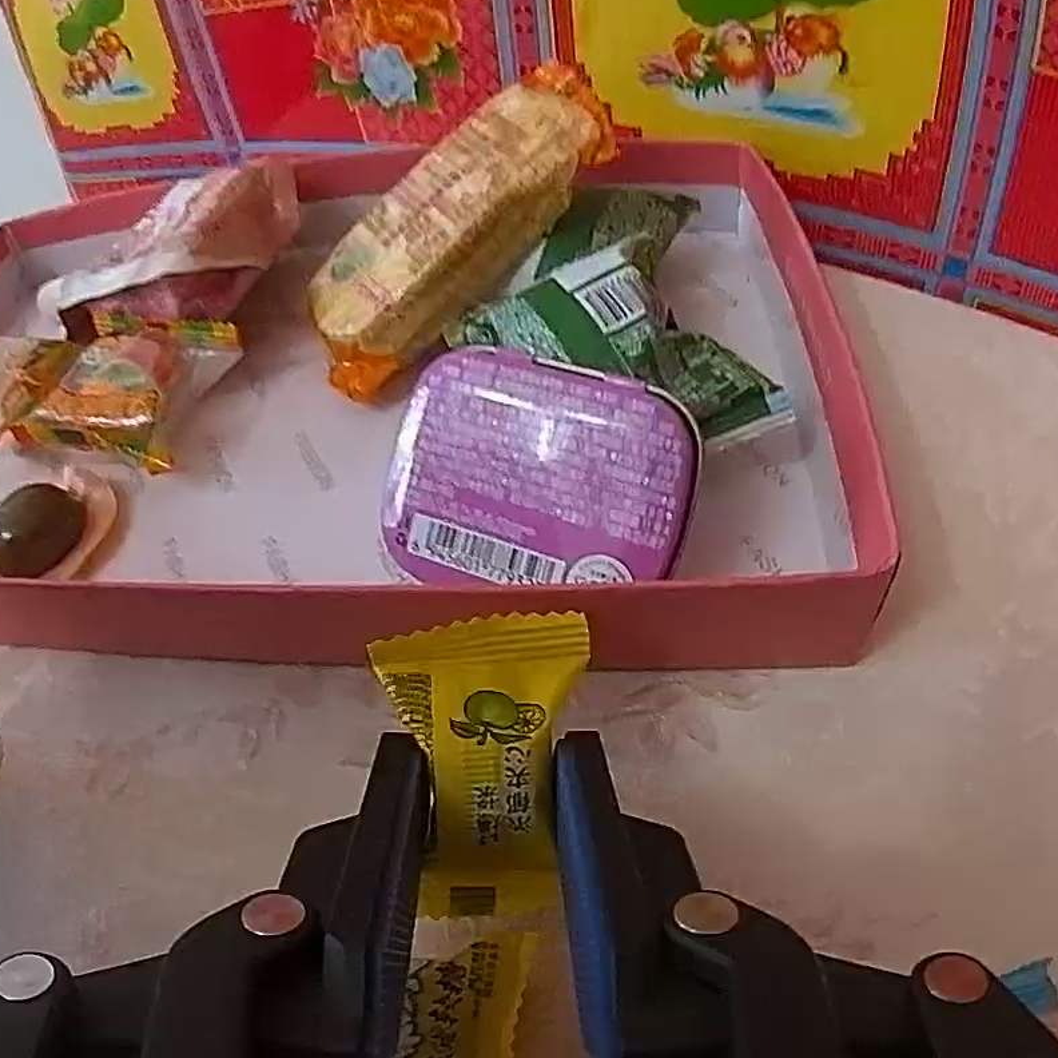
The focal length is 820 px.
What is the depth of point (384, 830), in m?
0.10
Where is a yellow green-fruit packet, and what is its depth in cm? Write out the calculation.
Location: (481, 688)
Edge pixels: (474, 620), (531, 911)
Apparent size = √((531 - 474)² + (911 - 620)²) = 297 px
Actual size ≈ 4.5 cm
Depth = focal length × actual size / apparent size = 820 × 4.5 / 297 = 12.4 cm
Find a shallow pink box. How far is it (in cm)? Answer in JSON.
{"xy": [243, 556], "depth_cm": 18.1}
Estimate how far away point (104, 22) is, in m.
0.28
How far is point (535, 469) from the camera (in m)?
0.15
